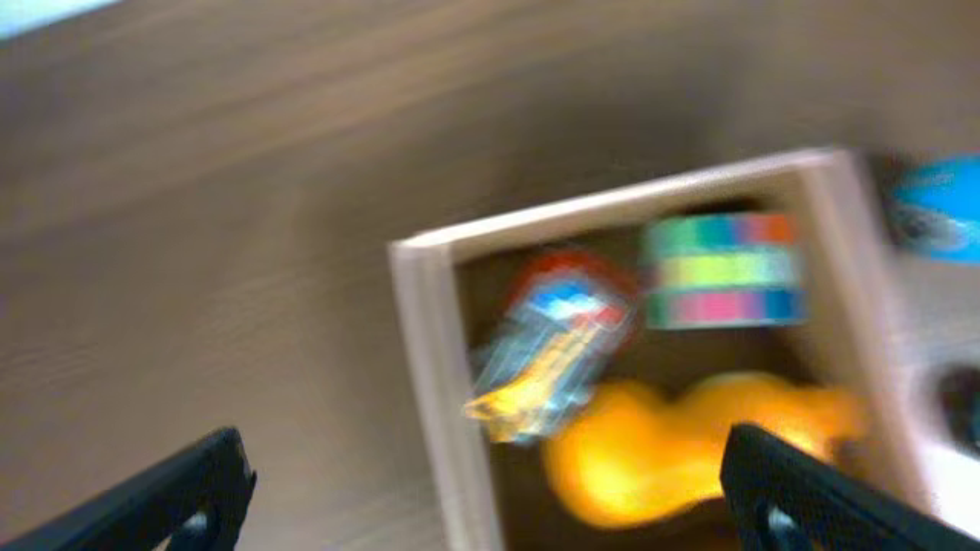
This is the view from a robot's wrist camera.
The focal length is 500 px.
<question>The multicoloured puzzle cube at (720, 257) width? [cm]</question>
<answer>5.7 cm</answer>
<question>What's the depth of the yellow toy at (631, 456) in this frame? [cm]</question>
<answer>23.4 cm</answer>
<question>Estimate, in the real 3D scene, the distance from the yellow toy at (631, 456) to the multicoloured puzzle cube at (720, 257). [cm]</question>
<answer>10.9 cm</answer>
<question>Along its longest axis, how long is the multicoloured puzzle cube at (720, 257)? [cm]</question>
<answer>8.4 cm</answer>
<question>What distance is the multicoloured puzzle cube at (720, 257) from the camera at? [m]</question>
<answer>0.253 m</answer>
